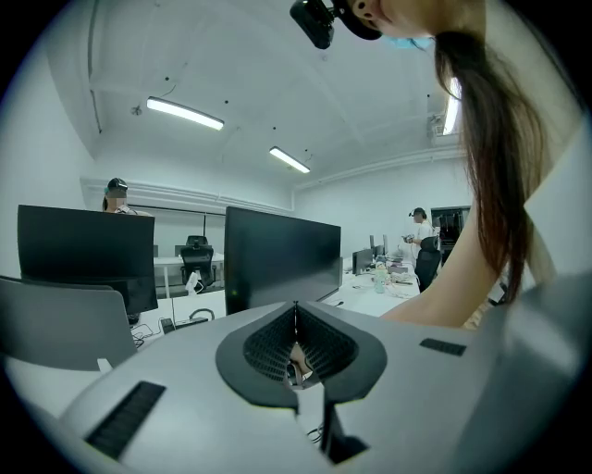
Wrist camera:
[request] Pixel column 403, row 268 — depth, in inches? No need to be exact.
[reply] 58 in
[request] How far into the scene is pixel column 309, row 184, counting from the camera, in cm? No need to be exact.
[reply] 411 cm
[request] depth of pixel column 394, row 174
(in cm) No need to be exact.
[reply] 276 cm
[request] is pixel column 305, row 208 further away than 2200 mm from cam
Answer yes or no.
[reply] Yes
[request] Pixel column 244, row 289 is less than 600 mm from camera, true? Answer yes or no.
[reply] Yes
